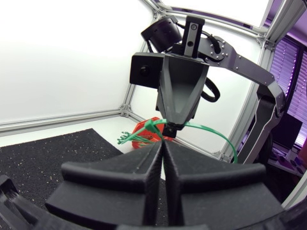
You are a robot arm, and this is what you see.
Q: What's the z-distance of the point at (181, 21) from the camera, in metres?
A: 0.762 m
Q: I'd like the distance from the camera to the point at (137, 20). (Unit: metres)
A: 0.743 m
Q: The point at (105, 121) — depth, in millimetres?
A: 816 mm
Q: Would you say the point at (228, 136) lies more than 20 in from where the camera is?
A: Yes
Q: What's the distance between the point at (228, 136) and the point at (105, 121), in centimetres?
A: 70.5 cm
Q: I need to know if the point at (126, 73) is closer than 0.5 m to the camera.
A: No
